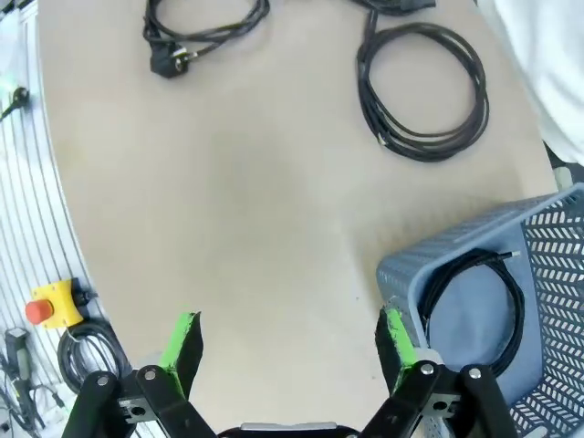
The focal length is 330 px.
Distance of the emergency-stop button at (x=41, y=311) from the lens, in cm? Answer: 39.0 centimeters
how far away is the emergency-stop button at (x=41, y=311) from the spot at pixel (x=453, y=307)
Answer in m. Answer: 0.572 meters
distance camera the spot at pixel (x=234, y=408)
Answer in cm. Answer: 34.5 centimeters
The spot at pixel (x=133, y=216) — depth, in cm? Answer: 33.7 centimeters
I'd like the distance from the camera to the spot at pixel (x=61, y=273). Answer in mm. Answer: 479 millimeters
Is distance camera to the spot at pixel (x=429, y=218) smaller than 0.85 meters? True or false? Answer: true
